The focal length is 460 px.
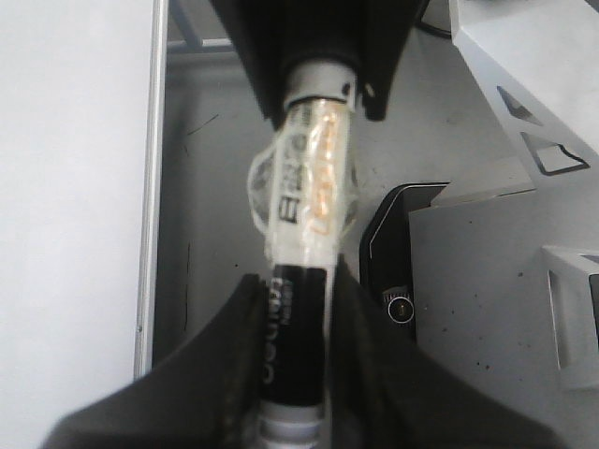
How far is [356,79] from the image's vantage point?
11.0 cm

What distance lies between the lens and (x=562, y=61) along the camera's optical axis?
0.414 m

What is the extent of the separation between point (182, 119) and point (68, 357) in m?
0.892

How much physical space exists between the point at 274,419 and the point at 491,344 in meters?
0.592

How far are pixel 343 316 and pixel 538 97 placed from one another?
390 millimetres

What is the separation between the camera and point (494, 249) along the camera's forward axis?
612mm

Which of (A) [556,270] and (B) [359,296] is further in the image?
(A) [556,270]

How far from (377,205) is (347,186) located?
99.9cm

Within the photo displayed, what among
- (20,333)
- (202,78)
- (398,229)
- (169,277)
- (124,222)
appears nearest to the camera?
(20,333)

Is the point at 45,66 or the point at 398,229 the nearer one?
the point at 45,66

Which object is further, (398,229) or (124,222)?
(398,229)

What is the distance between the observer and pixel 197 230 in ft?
3.619

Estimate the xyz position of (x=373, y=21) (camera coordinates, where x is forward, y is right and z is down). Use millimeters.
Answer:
(92, 15, -36)

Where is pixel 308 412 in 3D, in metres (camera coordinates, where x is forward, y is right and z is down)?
(0.097, 0.002, 0.044)

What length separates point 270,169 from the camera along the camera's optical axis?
0.387 feet

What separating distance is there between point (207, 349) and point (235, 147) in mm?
1088

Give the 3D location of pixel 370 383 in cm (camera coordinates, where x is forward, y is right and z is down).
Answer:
(7.5, 1.1, 2.9)

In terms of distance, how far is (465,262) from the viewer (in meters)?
0.677

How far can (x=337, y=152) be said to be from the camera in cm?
10.9

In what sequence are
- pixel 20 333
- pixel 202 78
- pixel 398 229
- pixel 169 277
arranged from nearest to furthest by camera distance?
pixel 20 333 < pixel 398 229 < pixel 169 277 < pixel 202 78

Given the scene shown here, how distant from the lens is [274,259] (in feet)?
0.341

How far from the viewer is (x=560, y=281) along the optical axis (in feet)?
1.479

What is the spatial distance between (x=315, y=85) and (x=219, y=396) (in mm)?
70
